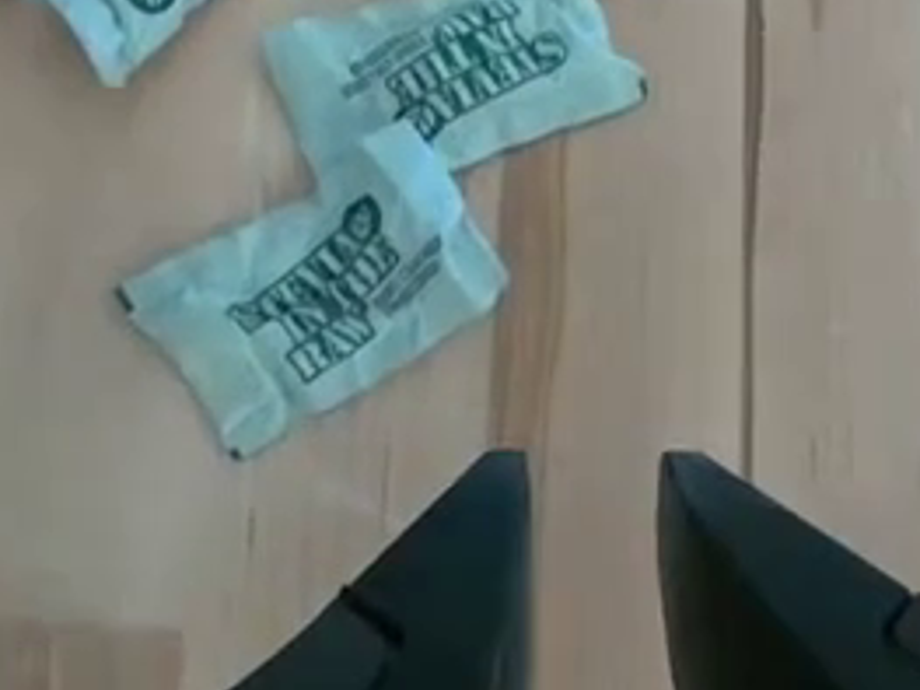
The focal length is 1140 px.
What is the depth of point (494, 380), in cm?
18.4
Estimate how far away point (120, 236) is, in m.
0.176
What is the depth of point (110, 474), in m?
0.169
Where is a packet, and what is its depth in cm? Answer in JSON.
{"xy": [320, 295], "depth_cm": 17.7}
